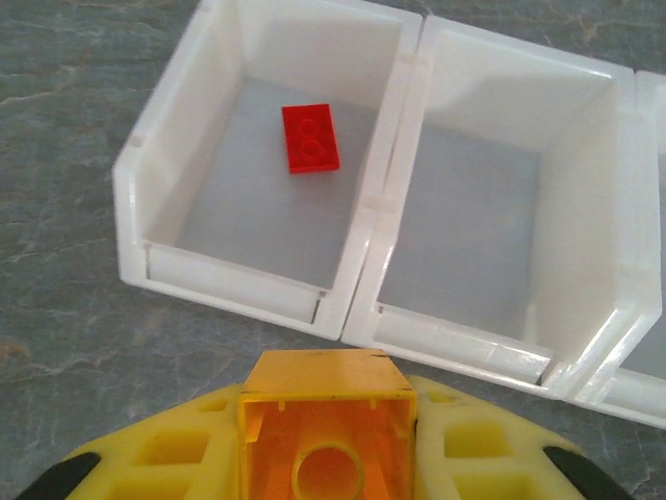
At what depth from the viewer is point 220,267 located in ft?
0.675

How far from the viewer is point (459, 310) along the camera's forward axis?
251 millimetres

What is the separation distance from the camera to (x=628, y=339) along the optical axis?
7.35 inches

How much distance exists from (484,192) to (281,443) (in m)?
0.249

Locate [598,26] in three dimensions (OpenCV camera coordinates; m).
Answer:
(0.233, -0.193, 0.349)

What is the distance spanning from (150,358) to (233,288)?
0.072m

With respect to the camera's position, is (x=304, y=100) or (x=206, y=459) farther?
(x=304, y=100)

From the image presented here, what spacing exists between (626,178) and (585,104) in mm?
63

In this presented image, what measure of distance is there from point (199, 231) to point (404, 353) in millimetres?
144

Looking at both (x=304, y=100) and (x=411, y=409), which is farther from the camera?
(x=304, y=100)

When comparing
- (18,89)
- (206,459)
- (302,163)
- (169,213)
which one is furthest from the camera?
(18,89)

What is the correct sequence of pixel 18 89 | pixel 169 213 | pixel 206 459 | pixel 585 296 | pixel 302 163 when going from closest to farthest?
1. pixel 206 459
2. pixel 585 296
3. pixel 169 213
4. pixel 302 163
5. pixel 18 89

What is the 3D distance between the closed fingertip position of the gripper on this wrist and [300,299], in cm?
11.4

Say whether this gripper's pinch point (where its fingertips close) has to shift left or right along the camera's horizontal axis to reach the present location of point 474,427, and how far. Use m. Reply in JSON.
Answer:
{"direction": "right", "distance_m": 0.024}

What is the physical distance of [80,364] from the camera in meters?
0.228

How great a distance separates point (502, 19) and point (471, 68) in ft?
0.483

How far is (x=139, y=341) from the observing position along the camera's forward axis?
0.769ft

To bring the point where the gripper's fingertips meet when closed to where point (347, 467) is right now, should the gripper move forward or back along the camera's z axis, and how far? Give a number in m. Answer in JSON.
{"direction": "back", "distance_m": 0.019}

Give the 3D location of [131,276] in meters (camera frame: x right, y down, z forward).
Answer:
(-0.102, 0.013, 0.213)

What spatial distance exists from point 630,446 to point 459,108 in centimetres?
22.9

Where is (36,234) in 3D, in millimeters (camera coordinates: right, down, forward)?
(-180, -10, 251)

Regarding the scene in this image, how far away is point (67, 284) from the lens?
0.242 m

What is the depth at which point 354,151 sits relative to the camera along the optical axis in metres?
0.284

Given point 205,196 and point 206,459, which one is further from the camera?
point 205,196

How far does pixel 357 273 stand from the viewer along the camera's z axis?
190 mm

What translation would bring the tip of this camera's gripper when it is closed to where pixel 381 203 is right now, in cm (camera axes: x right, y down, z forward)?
(2.3, -5.6, 9.3)

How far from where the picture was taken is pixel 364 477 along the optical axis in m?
0.075
